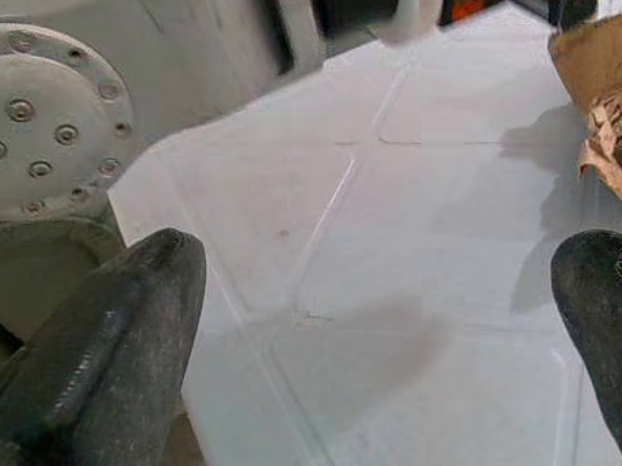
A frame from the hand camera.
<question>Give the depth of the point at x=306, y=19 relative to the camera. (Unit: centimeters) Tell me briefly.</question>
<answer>Close to 14.1 cm.</answer>
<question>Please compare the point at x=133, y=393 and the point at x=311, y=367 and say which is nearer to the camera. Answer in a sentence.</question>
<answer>The point at x=133, y=393 is closest.</answer>
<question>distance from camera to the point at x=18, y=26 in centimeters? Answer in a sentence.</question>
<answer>The point at x=18, y=26 sits about 11.9 cm away.</answer>
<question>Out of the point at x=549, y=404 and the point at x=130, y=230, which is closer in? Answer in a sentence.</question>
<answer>The closer one is the point at x=549, y=404.</answer>
